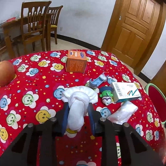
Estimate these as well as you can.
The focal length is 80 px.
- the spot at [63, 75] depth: 0.195 m
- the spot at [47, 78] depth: 0.178 m
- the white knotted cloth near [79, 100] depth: 0.110 m
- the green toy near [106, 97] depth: 0.156 m
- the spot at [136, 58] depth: 1.385 m
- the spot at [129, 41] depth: 1.267 m
